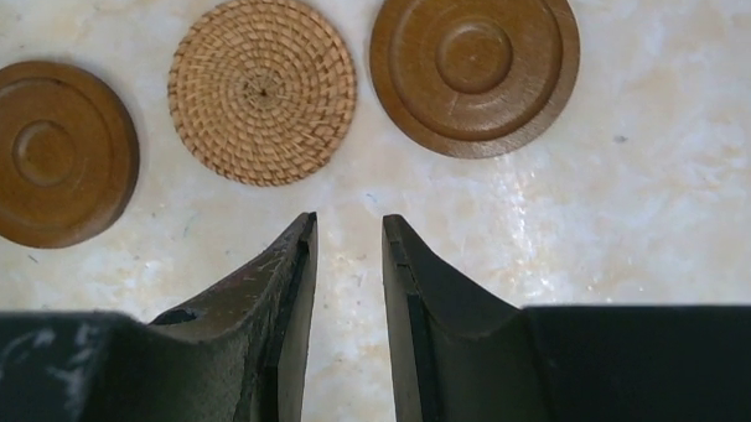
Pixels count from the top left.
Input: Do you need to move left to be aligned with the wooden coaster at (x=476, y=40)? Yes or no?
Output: no
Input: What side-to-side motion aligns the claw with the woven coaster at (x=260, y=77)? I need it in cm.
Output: left 5.2
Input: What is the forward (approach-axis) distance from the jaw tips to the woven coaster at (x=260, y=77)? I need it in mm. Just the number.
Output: 127
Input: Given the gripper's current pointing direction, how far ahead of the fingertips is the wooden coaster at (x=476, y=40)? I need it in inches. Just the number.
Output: 5.2
